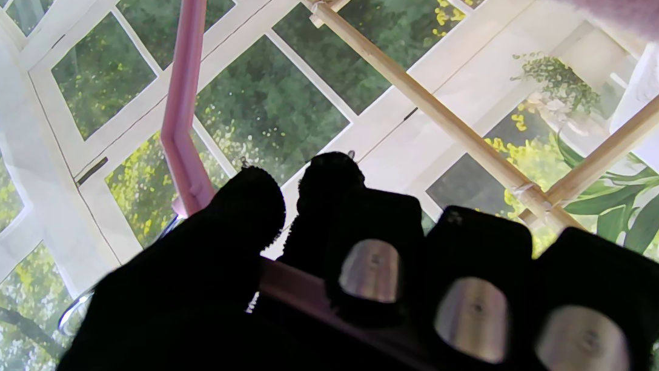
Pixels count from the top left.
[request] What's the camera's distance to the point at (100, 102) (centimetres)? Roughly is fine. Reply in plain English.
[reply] The camera is separated from the point at (100, 102) by 57 cm.
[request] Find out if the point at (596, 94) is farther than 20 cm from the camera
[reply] Yes.
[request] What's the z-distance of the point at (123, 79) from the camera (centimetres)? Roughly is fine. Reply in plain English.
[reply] The point at (123, 79) appears at a camera distance of 57 cm.
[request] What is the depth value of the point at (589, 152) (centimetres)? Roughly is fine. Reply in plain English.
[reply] Measured from the camera, the point at (589, 152) is 40 cm away.
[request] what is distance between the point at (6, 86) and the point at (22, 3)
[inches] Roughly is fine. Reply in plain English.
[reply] In the real scene, the point at (6, 86) and the point at (22, 3) are separated by 7 in, point to point.
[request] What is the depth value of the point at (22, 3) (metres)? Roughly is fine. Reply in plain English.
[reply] The point at (22, 3) sits 0.65 m from the camera.
